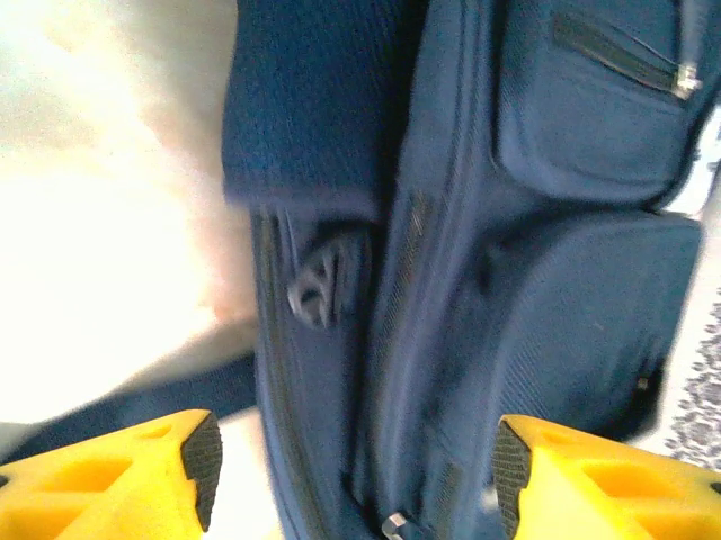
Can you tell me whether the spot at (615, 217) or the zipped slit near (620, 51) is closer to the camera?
The zipped slit near (620, 51).
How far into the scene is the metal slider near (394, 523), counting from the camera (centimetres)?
16.7 centimetres.
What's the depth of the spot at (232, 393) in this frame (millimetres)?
196 millimetres.
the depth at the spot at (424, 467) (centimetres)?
16.5 centimetres.
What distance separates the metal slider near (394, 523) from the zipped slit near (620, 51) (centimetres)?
18.6 centimetres.
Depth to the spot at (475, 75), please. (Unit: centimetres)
11.7 centimetres.
